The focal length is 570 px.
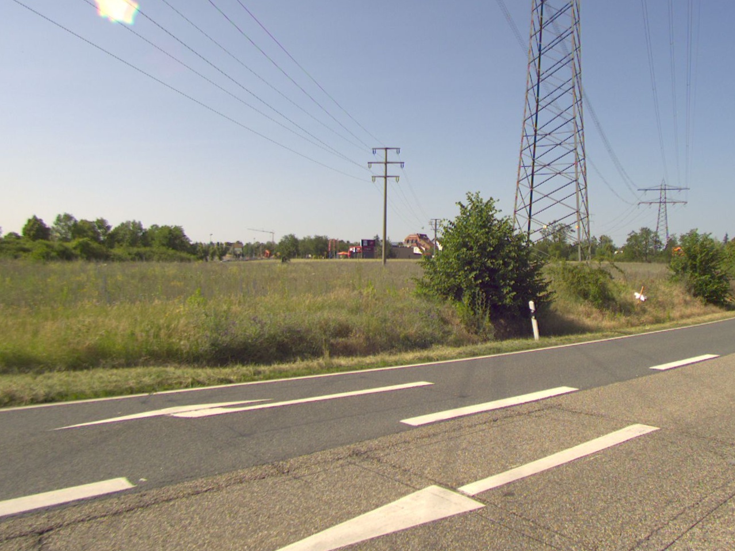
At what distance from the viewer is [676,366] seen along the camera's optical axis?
32.4 feet

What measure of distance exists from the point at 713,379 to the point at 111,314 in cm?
1120

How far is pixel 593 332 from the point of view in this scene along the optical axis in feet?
53.8

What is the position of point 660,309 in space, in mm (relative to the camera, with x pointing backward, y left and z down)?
(-25538, -13453, 1503)

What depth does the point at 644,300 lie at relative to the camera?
87.8 ft

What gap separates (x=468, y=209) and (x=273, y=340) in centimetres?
937

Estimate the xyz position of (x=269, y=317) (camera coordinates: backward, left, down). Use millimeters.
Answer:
(-11846, 1993, 832)

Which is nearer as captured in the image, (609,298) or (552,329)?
(552,329)

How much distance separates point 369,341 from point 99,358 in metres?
5.66

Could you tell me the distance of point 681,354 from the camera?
11.6 metres

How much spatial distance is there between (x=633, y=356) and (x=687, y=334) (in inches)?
267

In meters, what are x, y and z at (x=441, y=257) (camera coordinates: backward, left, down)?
(-17.78, -2.35, -0.54)

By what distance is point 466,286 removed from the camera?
669 inches

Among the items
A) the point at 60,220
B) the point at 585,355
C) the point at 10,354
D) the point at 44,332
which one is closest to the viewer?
the point at 10,354

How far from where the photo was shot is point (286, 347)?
11.8m

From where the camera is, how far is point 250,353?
11.1 meters

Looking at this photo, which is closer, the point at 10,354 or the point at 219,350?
the point at 10,354

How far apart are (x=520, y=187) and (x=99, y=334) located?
4653cm

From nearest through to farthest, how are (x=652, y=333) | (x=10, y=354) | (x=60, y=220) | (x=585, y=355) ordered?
(x=10, y=354) → (x=585, y=355) → (x=652, y=333) → (x=60, y=220)

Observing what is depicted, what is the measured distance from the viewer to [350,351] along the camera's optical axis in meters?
12.6

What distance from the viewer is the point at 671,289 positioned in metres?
31.9

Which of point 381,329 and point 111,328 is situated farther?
point 381,329

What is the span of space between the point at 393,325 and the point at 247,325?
3.93 meters
